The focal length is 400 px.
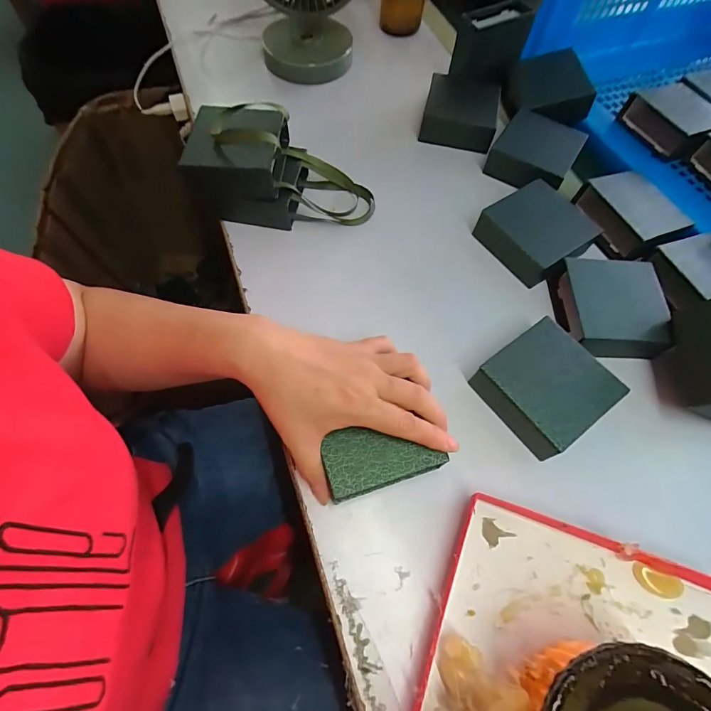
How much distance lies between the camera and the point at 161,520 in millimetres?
346

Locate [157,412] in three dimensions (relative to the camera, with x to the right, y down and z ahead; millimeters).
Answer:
(-253, 72, 509)

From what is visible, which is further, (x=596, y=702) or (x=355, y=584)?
(x=355, y=584)

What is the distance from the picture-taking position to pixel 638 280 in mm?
383

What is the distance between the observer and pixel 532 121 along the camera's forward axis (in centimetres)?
48.4

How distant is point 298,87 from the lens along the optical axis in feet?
1.78

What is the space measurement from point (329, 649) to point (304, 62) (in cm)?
69.8

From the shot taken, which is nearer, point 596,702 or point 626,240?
point 596,702

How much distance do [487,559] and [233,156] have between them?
1.359 feet

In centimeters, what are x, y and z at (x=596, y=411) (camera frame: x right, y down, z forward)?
(19.8, 4.6, 32.7)

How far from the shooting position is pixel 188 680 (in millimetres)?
353

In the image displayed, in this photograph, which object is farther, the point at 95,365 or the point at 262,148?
the point at 262,148

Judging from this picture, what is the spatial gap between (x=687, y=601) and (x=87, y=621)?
38.4 centimetres

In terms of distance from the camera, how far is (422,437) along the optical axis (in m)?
0.30

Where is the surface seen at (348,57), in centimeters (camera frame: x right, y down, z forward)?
(-1.0, -40.5, 54.1)

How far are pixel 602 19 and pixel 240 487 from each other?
80.9cm

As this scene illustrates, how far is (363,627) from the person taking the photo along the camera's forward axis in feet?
0.93

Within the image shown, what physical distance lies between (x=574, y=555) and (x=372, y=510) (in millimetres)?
154

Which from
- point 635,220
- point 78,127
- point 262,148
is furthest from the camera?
point 78,127

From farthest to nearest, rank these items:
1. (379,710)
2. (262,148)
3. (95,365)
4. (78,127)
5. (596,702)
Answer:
(78,127) > (262,148) > (95,365) > (379,710) > (596,702)

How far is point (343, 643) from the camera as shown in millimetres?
279

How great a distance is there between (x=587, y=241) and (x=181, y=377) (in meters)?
0.41

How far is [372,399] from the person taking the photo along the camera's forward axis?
0.963 feet
